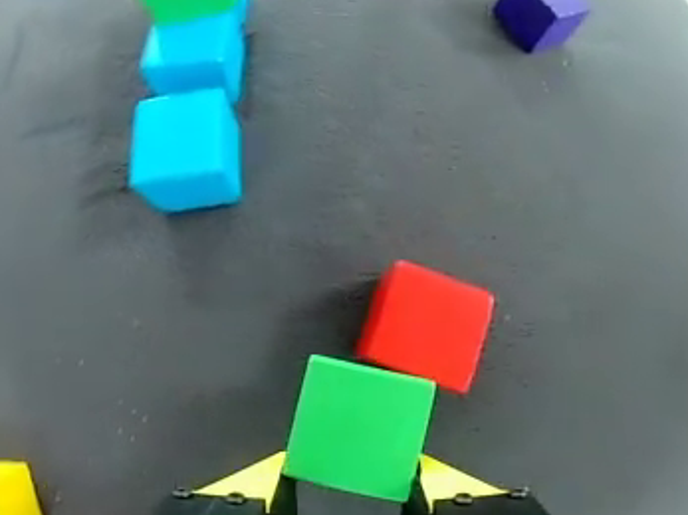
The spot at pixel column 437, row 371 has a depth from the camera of 11.0 cm.
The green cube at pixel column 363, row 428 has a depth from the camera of 8.7 cm.
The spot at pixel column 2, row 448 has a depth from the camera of 11.7 cm.
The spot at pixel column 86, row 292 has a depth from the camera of 13.4 cm.
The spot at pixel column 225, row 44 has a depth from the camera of 12.5 cm.
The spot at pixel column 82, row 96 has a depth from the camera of 14.9 cm.
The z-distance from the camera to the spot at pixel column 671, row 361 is 14.6 cm.
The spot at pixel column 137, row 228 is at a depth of 14.0 cm.
